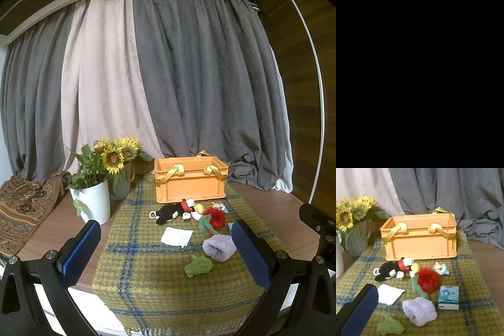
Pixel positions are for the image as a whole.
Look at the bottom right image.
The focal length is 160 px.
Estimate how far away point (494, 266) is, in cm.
58.5
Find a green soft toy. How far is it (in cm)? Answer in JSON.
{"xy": [389, 326], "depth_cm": 29.7}
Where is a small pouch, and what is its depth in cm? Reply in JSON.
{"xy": [441, 267], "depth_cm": 52.5}
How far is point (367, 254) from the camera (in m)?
0.673
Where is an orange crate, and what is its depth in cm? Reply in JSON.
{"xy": [421, 241], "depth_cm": 60.4}
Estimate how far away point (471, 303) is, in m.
0.405
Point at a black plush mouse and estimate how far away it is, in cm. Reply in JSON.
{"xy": [390, 270], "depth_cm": 49.8}
